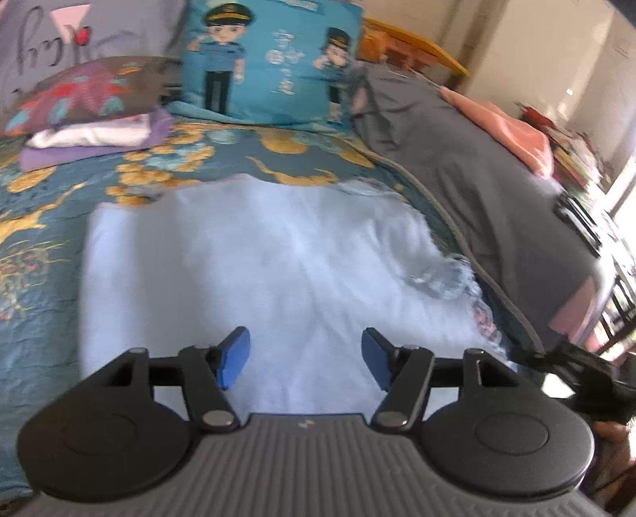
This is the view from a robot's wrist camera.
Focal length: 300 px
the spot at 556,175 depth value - 52.8 cm
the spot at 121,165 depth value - 33.9 cm
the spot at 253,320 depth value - 20.8 cm
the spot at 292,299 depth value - 23.0 cm
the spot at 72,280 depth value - 21.8 cm
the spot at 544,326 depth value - 32.7 cm
